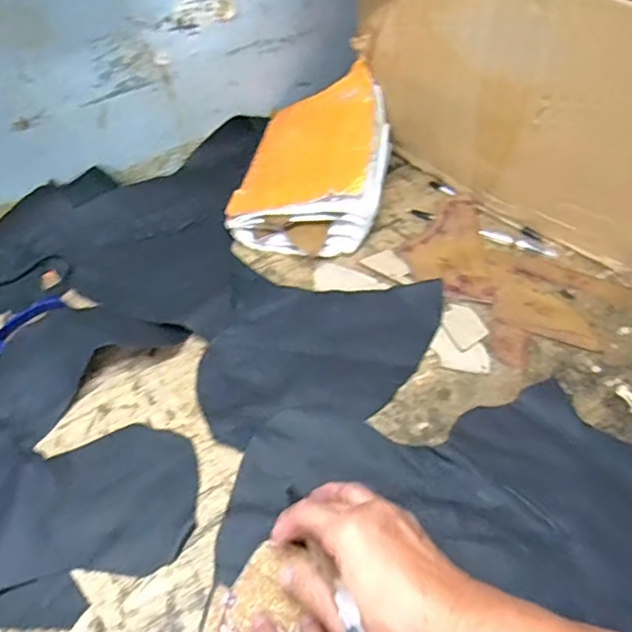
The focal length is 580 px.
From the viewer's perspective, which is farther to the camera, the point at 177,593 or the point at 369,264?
the point at 369,264

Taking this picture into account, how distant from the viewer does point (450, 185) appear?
64.3cm

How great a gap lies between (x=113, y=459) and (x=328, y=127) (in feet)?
1.24

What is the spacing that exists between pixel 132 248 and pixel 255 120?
23.6cm

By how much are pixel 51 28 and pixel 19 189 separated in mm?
159

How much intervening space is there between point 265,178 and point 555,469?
1.229 feet

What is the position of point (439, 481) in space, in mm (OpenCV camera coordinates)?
(88, 118, 420)

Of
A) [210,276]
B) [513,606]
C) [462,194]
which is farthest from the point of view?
[462,194]

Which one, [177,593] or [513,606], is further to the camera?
[177,593]

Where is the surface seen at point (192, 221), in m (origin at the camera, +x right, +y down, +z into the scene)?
(-0.128, -0.098, 0.602)

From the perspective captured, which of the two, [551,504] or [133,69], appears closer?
[551,504]

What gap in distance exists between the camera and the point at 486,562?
0.39 meters

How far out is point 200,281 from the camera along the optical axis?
55.4 centimetres

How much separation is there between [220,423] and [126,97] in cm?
36.0

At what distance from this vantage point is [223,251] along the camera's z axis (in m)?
0.58

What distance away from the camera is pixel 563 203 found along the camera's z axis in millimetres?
565

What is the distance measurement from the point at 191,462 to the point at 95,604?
11.0 cm

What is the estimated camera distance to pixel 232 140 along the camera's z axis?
2.299ft

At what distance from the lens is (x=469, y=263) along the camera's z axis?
0.56 meters

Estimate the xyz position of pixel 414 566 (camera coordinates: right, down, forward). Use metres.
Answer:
(0.051, 0.130, 0.305)

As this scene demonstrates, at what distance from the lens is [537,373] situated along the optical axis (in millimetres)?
491

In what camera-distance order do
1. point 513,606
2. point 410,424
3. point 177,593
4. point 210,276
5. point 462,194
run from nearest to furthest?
point 513,606, point 177,593, point 410,424, point 210,276, point 462,194

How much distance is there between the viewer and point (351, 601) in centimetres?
30.2
